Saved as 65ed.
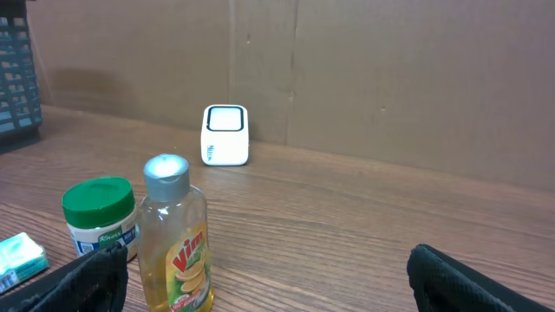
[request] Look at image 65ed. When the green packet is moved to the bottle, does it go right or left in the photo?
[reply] right
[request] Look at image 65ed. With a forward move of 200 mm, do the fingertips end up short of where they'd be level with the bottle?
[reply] no
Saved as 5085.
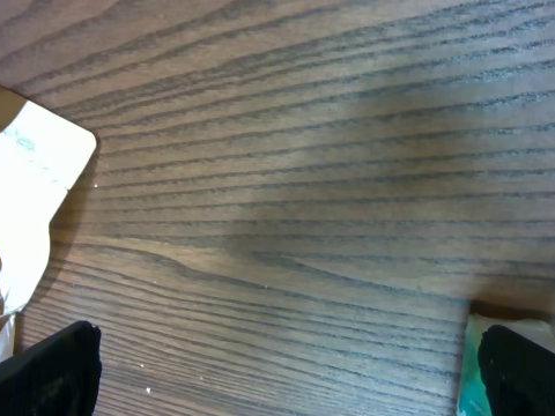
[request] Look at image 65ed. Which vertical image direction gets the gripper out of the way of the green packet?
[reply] up
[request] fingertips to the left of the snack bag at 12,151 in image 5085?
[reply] no
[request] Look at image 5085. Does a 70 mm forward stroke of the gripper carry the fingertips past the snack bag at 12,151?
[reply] no
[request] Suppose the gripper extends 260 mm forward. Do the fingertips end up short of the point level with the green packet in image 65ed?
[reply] no
